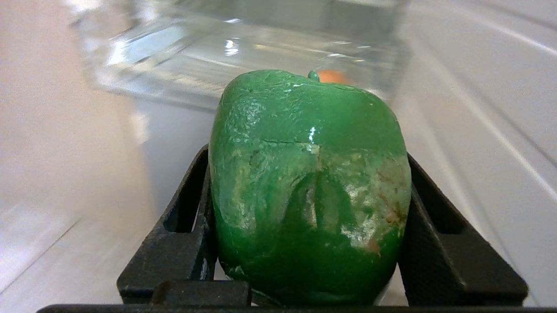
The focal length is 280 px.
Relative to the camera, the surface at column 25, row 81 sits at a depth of 85.4 centimeters.
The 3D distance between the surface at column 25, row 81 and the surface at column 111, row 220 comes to 62.8 centimeters.
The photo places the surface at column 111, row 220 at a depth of 122.7 centimeters.
